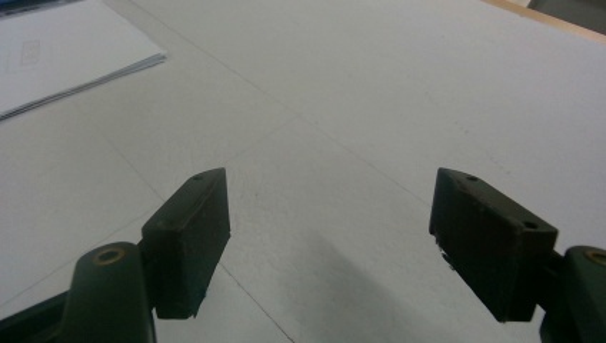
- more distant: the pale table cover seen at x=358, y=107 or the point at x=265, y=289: pale table cover seen at x=358, y=107
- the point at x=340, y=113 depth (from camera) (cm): 19.9
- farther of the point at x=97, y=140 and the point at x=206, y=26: point at x=206, y=26
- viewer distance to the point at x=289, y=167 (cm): 16.7
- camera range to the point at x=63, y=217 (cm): 13.6
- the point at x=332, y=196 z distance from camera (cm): 15.8
